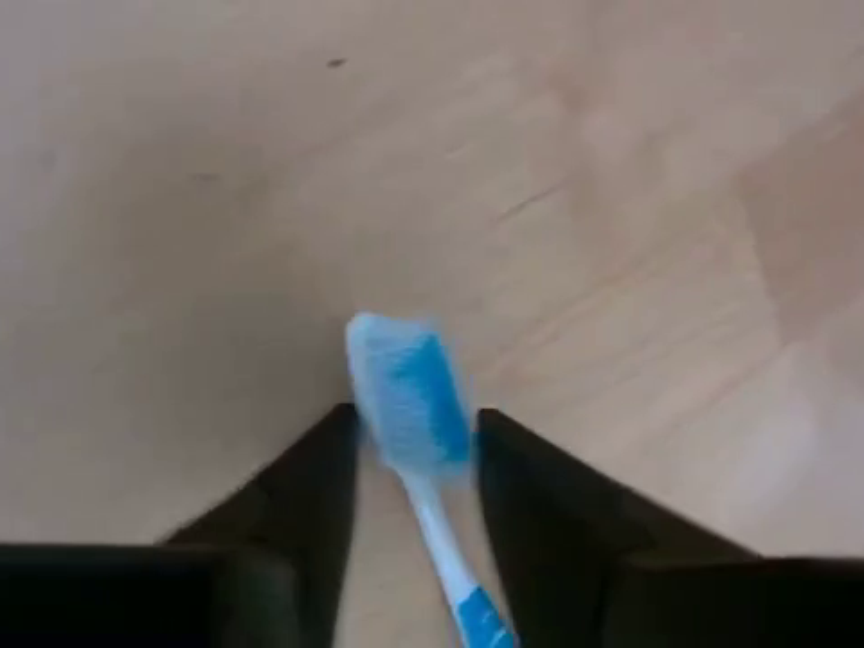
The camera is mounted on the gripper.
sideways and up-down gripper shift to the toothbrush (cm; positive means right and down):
(-0.2, -0.9)
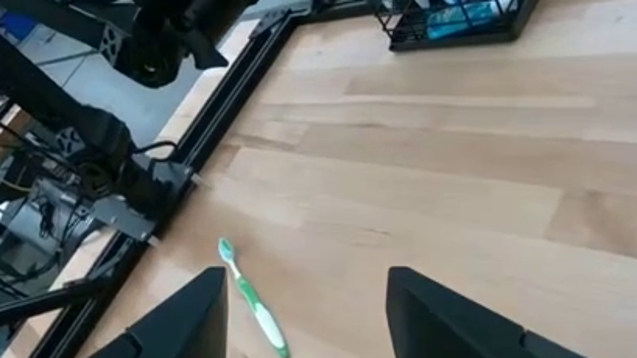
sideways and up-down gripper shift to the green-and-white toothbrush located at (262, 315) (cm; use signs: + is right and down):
(-1.4, 22.6)
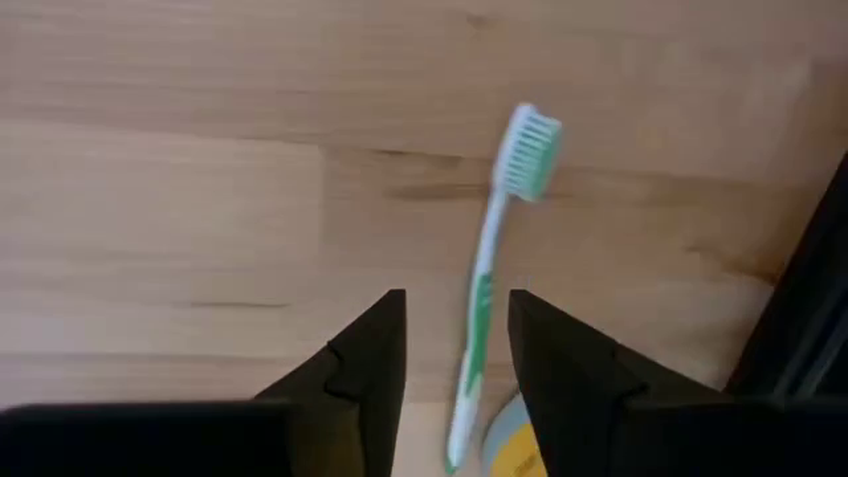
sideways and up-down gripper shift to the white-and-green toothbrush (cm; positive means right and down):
(2.7, -2.1)
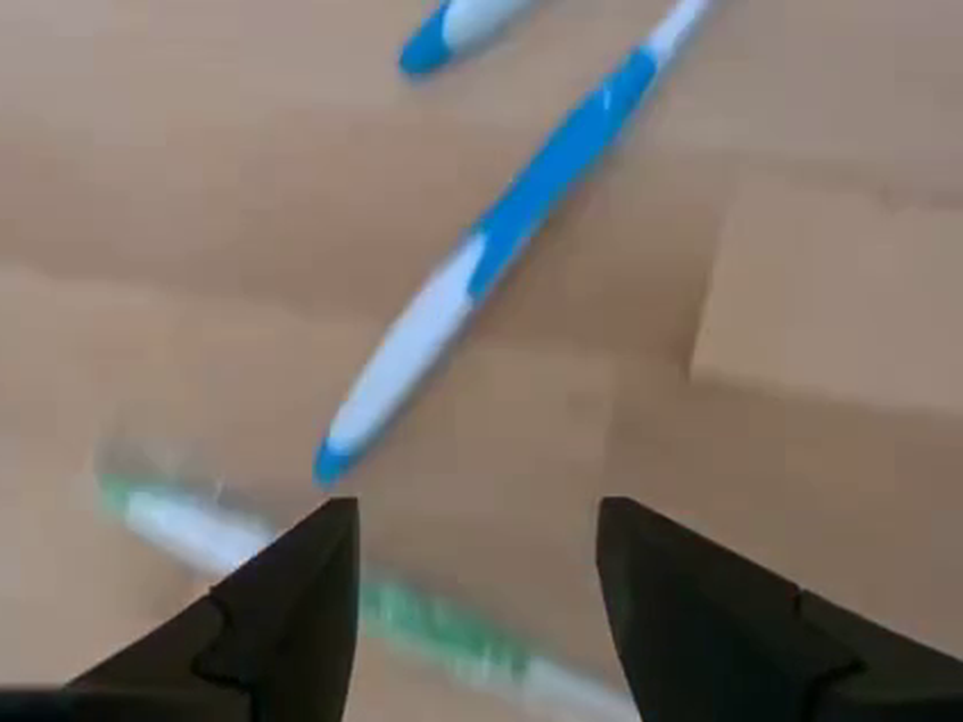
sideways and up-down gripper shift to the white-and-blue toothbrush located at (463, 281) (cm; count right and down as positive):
(0.0, -2.3)
